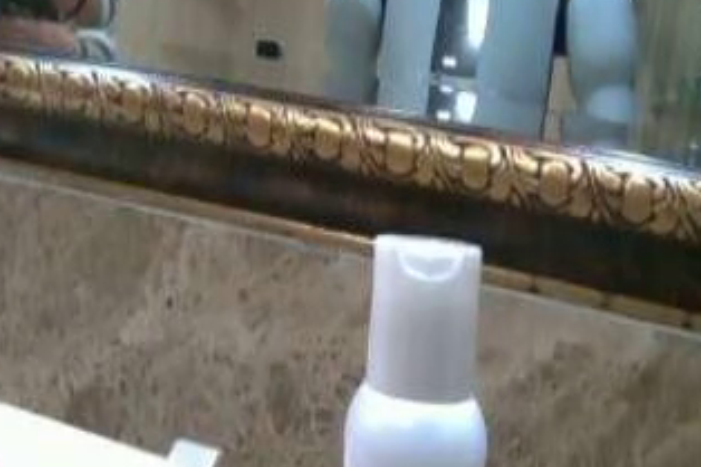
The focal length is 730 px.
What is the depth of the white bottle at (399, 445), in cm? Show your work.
True size ≈ 3.6 cm
Opposite edges: (344, 445), (487, 445)
Size in pixels = 487 - 344 = 143 px
Distance = focal length × true size / size in pixels = 730 × 3.6 / 143 = 18.4 cm
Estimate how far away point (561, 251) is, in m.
0.366
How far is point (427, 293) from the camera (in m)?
0.178
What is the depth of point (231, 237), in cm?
41.3
